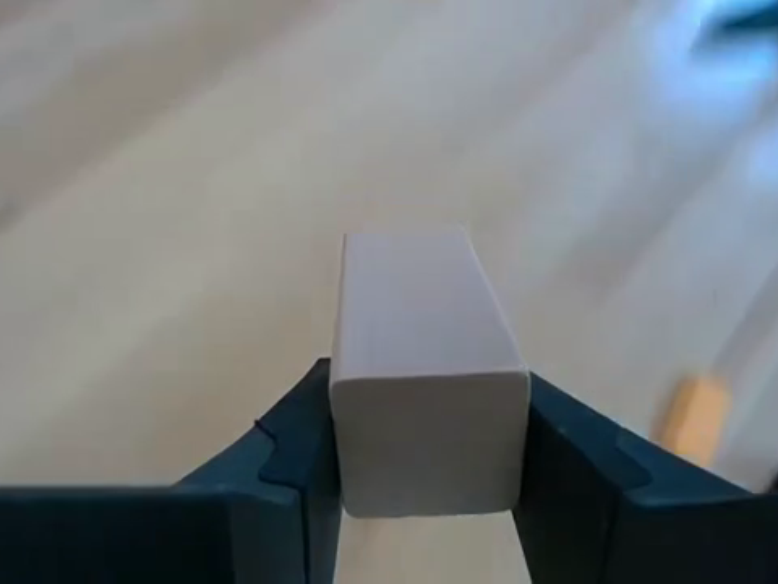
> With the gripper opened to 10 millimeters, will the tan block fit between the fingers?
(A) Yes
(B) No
B
